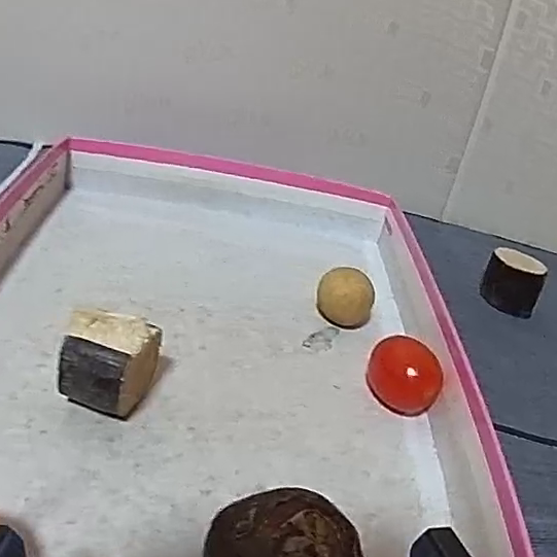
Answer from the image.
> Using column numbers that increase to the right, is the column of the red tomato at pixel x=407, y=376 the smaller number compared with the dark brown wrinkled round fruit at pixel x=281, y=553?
no
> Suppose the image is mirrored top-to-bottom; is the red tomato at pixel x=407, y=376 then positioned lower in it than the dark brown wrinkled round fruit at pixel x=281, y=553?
yes
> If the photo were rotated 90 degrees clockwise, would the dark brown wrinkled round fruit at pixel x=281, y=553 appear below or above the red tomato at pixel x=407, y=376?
above
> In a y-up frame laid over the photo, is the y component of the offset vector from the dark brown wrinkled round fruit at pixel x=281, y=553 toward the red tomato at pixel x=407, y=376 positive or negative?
positive
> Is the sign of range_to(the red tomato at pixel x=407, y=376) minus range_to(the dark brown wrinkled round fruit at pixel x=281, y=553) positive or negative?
positive
